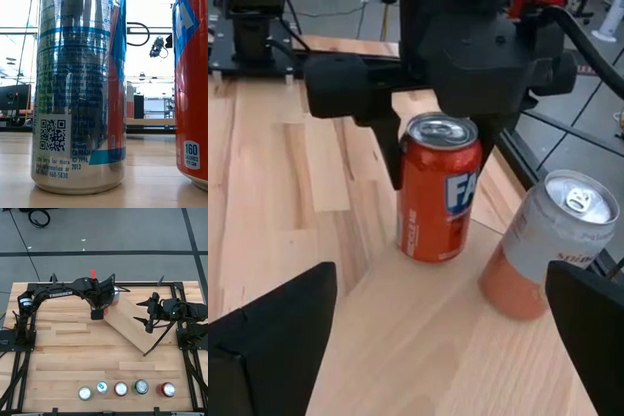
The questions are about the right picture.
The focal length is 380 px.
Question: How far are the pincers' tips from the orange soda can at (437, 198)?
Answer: About 18.8 centimetres

